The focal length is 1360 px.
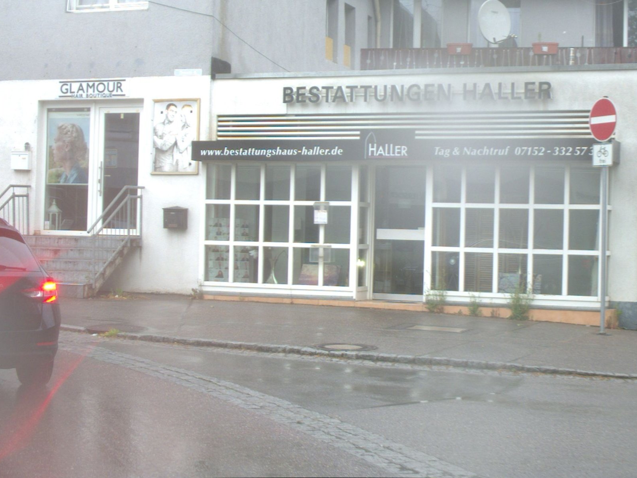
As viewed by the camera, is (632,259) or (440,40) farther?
(440,40)

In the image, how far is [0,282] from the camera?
1059 cm

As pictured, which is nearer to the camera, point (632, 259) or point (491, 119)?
point (632, 259)

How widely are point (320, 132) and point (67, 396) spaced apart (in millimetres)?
12444

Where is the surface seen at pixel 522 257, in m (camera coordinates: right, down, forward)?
(3.15, 0.29, 21.03)

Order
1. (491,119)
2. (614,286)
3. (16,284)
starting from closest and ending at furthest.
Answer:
(16,284)
(614,286)
(491,119)

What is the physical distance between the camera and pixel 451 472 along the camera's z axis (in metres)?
8.70

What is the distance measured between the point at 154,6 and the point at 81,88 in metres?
1.91

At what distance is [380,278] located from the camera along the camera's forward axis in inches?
858

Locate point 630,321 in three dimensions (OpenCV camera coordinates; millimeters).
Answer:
(4566, 1200, 19975)

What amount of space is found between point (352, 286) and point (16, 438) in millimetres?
11393

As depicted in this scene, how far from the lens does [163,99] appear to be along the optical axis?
23088 mm

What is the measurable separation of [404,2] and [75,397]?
22077mm

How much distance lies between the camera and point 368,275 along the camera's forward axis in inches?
836

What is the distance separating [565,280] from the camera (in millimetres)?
20775

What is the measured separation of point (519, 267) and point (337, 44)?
882 cm

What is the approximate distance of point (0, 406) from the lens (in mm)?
10599

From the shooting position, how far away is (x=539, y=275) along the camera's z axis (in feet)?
66.1

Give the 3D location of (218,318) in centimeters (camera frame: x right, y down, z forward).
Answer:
(-136, 108, 1858)

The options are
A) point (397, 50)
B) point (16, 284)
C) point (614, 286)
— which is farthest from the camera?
point (397, 50)

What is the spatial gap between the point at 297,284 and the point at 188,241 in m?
2.27

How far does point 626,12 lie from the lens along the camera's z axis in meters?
34.0

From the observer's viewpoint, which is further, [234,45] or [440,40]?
[440,40]
